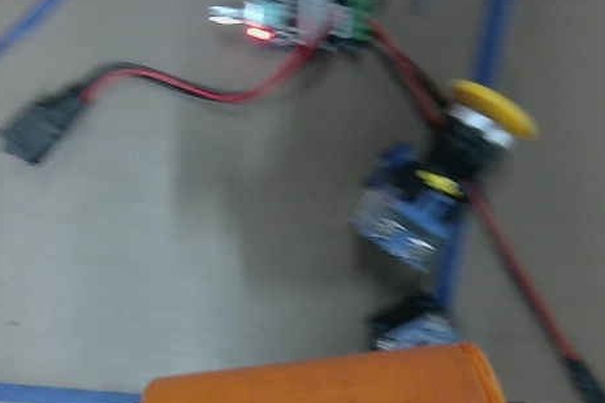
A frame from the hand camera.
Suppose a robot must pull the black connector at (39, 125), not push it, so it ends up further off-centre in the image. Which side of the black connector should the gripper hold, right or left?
left
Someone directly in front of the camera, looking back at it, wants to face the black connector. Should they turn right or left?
right
